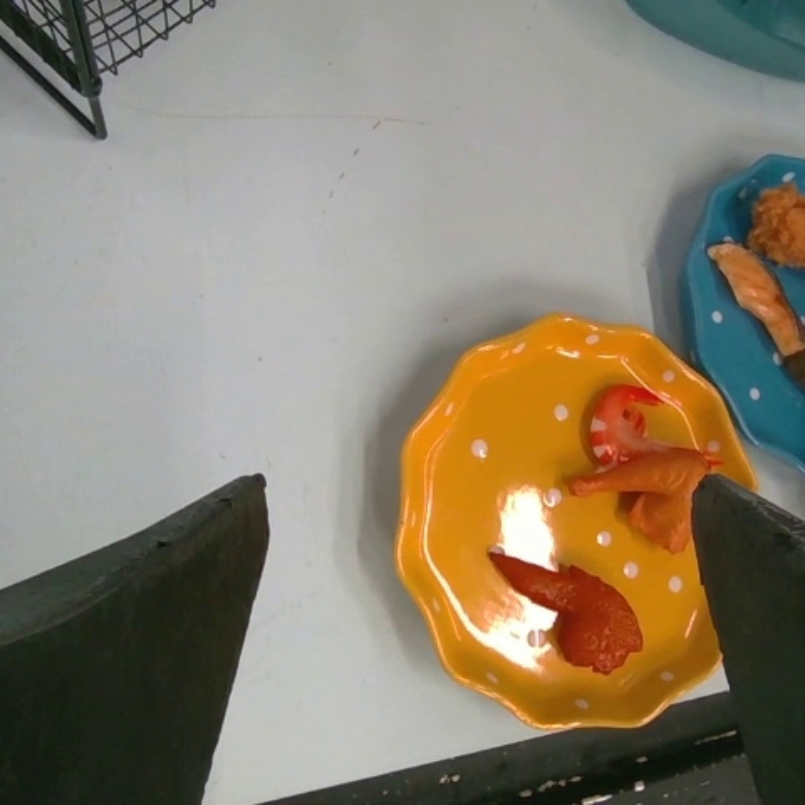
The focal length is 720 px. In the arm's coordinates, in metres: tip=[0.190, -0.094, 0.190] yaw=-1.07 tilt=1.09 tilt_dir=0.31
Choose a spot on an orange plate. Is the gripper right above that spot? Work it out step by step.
Orange plate: pixel (475, 503)
Going straight down, the gripper lands at: (336, 521)
Offset right in the picture ≈ 0.064 m
Offset up in the picture ≈ 0.008 m
Picture right, in the arm's axes = (cos(yaw), sin(yaw)) = (cos(-1.07), sin(-1.07)) = (0.480, -0.877)
Picture up, in the arm's axes = (-sin(yaw), cos(yaw)) = (0.877, 0.480)
Move = offset right × picture right + offset up × picture up = 0.064 × (0.480, -0.877) + 0.008 × (0.877, 0.480) = (0.038, -0.052) m
Goal = tip + move = (0.190, -0.094) + (0.038, -0.052) = (0.228, -0.146) m
Distance to move = √(0.038² + (-0.052)²) = 0.064 m
Lined up (within 0.02 m)? 0.064 ≥ 0.02, so no
